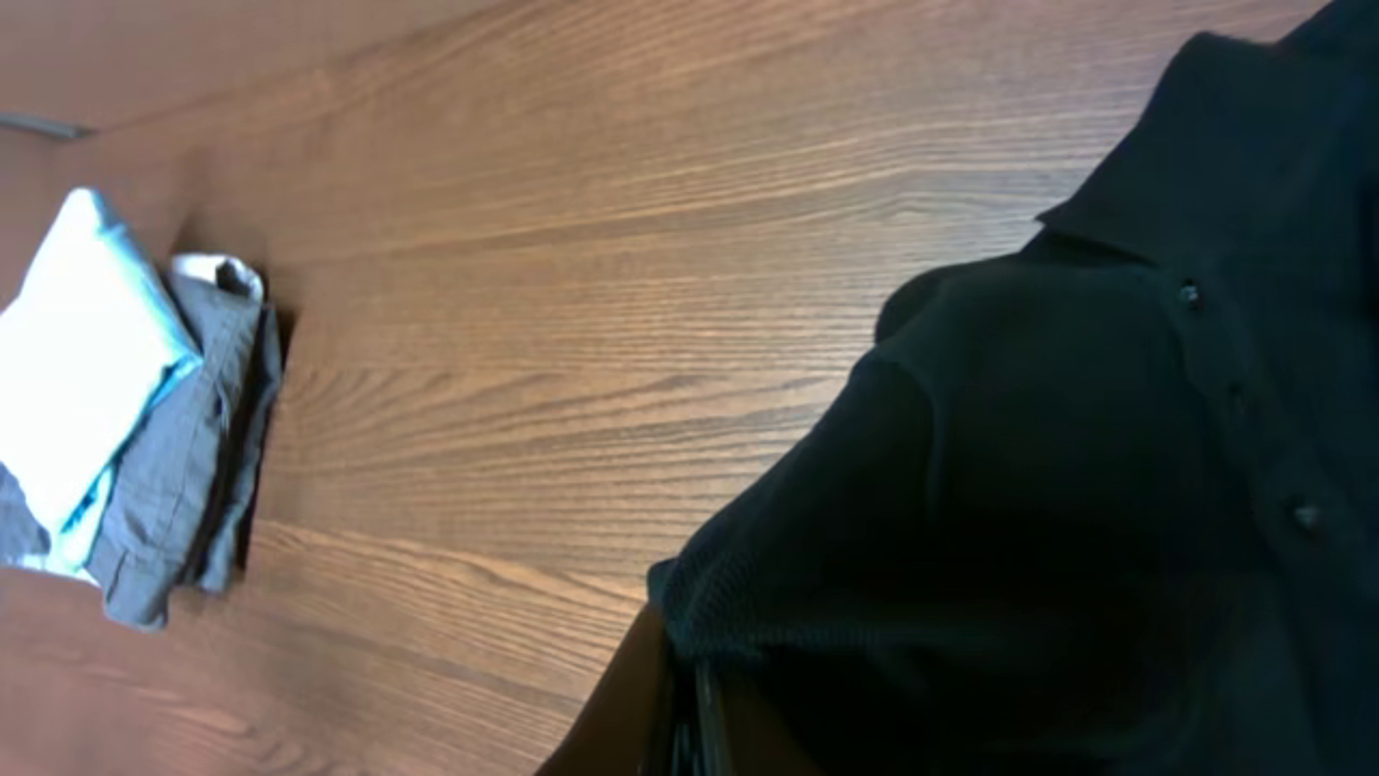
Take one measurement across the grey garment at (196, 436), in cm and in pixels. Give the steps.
Physical size ≈ 25.6 cm
Edge pixels: (143, 629), (235, 296)
Size in pixels = √((235 - 143)² + (629 - 296)²) = 345 px
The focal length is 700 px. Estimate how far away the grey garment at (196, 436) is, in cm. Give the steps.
Depth = focal length · physical size / size in pixels = 700 · 25.6 / 345 = 51.9 cm
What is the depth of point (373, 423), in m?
0.511
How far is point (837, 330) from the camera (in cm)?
35.4
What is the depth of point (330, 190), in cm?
55.3
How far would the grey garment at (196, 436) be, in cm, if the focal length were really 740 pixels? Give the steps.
Depth = focal length · physical size / size in pixels = 740 · 25.6 / 345 = 54.9 cm
